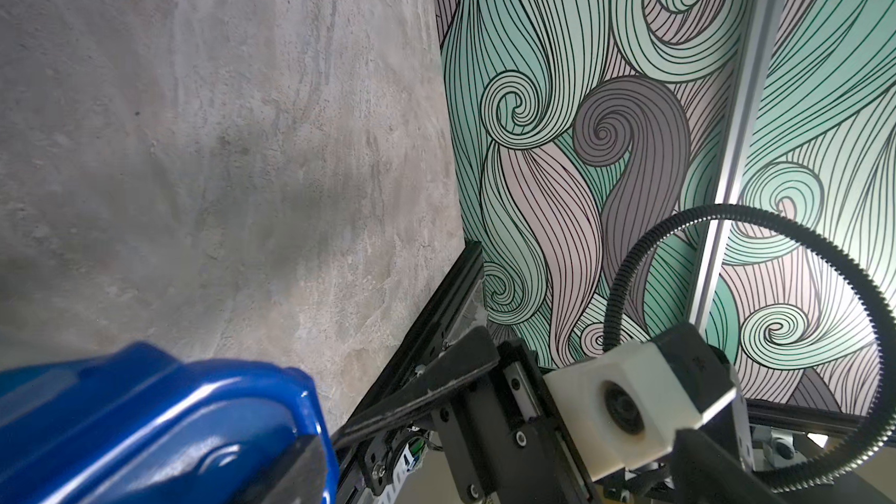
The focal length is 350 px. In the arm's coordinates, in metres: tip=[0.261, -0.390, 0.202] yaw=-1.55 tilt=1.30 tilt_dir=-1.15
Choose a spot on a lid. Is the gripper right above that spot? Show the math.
Lid: pixel (135, 440)
Going straight down, the gripper lands at: (55, 359)
Error right in the image: about -0.048 m, after correcting for the viewing angle (in raw pixels, the point is right of the landing spot)
Error up in the image: about 0.020 m, after correcting for the viewing angle (in raw pixels, the point is below the landing spot)
Image right, in the arm's axes = (cos(yaw), sin(yaw)) = (cos(-1.55), sin(-1.55)) = (0.021, -1.000)
Image up, in the arm's axes = (-sin(yaw), cos(yaw)) = (1.000, 0.021)
Move = error right * image right + error up * image up = -0.048 * (0.021, -1.000) + 0.020 * (1.000, 0.021) = (0.019, 0.048) m
Target = tip + move = (0.261, -0.390) + (0.019, 0.048) = (0.280, -0.342) m
Length of the move = sqrt(0.019^2 + 0.048^2) = 0.052 m
Lined up (within 0.02 m)? 0.052 >= 0.02, so no
